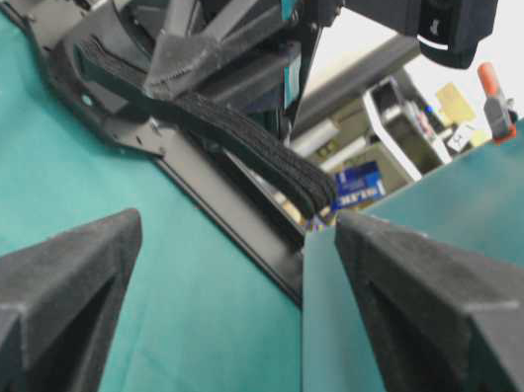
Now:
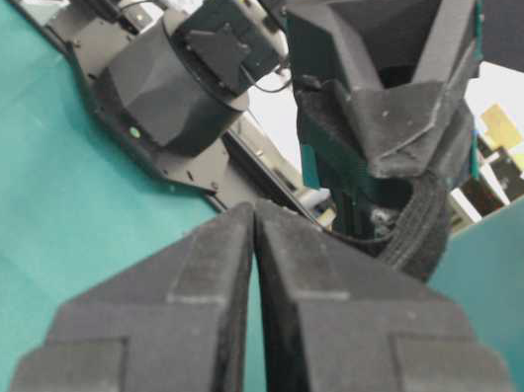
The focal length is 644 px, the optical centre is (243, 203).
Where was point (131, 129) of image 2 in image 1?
[84, 98]
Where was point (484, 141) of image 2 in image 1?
[437, 118]
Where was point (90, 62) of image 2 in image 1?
[45, 36]
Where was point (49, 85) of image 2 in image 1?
[7, 56]
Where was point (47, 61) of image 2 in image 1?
[6, 34]
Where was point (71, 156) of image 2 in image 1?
[28, 120]
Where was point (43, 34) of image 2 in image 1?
[1, 9]
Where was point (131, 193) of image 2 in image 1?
[84, 154]
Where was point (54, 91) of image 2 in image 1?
[12, 61]
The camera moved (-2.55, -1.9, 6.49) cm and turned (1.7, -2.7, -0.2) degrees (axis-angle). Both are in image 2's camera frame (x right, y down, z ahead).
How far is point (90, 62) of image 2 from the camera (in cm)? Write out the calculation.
In image 1: (45, 36)
Lens distortion: small
Without the rotation = (45, 36) rotated by (-1.7, 2.7, 0.2) degrees = (80, 58)
Parallax in x = 80 - 90 = -10 px
Pixels from centre = 80 - 243 = -163 px
Depth = (focal length * move right - pixels from centre * move ahead) / parallax = (644 * (-2.55) - (-163) * 6.49) / (-10) = (-1642.2 - (-1057.87)) / (-10) = -584.33 / (-10) = 58.4 cm
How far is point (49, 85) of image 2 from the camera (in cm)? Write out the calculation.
In image 1: (7, 56)
Lens distortion: small
Without the rotation = (7, 56) rotated by (-1.7, 2.7, 0.2) degrees = (43, 77)
Parallax in y = 77 - 85 = -8 px, too small to triangulate
Depth ~ 54.2 cm
